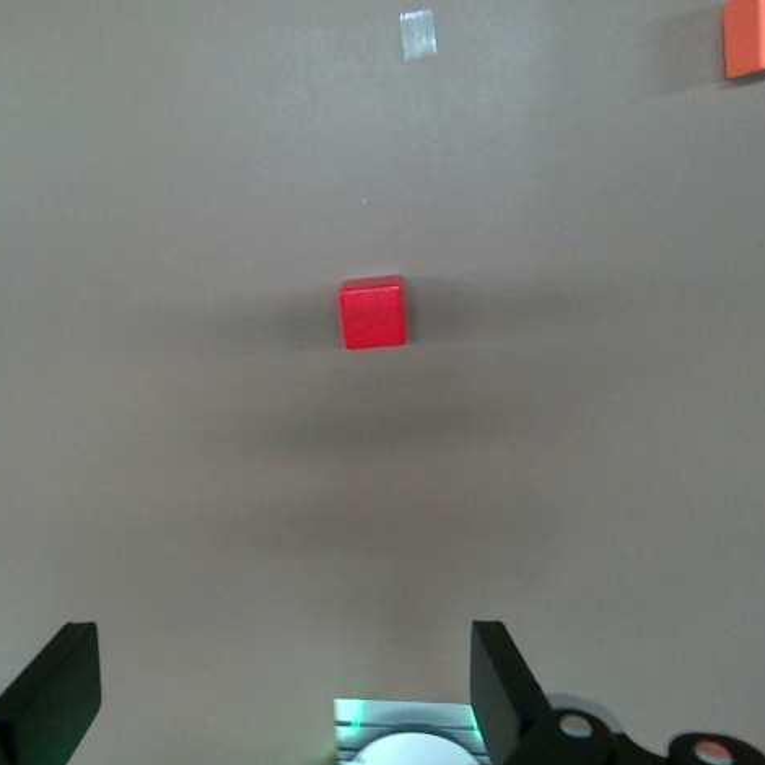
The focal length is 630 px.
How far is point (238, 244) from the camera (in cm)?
53.4
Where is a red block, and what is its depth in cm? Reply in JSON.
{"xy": [373, 310], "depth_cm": 49.5}
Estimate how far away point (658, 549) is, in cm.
58.9
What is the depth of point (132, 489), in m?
0.627
